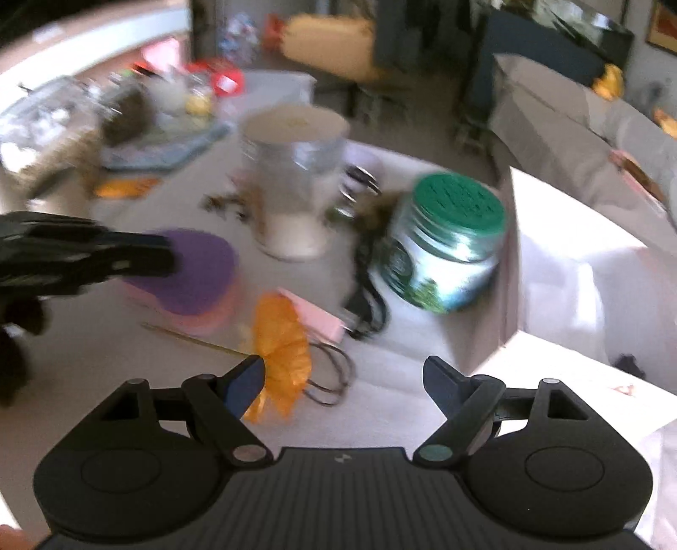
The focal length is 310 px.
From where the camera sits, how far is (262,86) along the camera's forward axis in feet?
2.787

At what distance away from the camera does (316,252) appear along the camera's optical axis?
242 millimetres

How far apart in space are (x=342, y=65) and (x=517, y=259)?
5.728 feet

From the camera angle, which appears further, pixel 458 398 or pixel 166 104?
pixel 166 104

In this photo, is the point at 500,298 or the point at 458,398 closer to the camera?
the point at 458,398

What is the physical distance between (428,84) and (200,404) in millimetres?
2895

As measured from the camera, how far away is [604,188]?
631mm

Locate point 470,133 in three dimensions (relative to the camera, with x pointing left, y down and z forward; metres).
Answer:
(-0.689, -0.827, 1.482)

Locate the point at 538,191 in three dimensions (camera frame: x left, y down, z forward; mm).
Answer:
(-188, -91, 253)

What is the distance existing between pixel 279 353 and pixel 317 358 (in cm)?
5.1

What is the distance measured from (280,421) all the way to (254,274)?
0.371 ft

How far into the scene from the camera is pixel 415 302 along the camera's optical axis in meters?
0.206

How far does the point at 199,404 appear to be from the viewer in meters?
0.072

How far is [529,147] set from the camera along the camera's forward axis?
0.958m

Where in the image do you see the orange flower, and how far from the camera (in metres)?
(281, 342), 0.154 metres

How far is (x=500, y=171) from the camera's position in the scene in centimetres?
129.7

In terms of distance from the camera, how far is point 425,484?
0.155 ft
